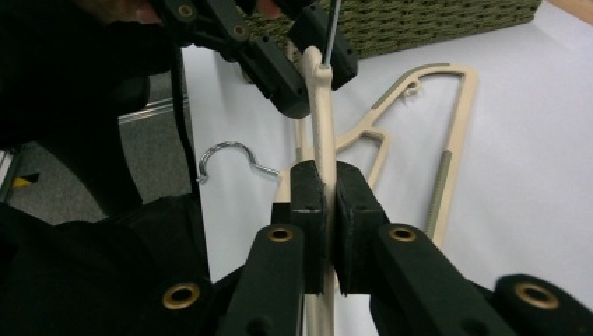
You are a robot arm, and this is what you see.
[request] ok so the point at (x=326, y=161) and the point at (x=476, y=58), which one is further away from the camera in this shot
[reply] point at (x=476, y=58)
[request] ok so the point at (x=501, y=186) and the point at (x=286, y=125), which one is further away from the camera in this shot
[reply] point at (x=286, y=125)
[request] ok so the point at (x=417, y=161) and the point at (x=227, y=18), which one is further away from the camera in this shot
[reply] point at (x=417, y=161)
